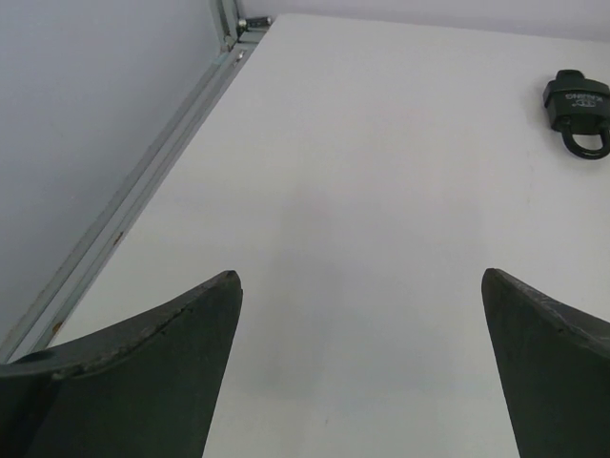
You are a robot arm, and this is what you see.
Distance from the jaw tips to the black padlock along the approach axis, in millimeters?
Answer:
245 mm.
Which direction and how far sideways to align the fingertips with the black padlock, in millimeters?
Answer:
Right by 193 mm.
